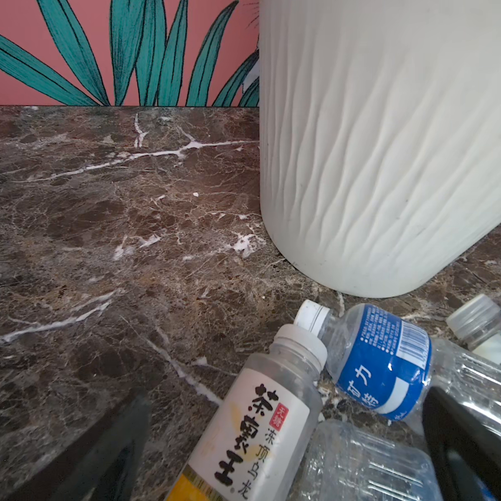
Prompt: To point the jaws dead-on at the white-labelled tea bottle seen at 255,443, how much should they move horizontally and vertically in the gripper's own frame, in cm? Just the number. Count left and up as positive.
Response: (1.4, -6.7)

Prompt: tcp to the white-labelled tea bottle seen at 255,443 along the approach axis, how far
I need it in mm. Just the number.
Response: 26

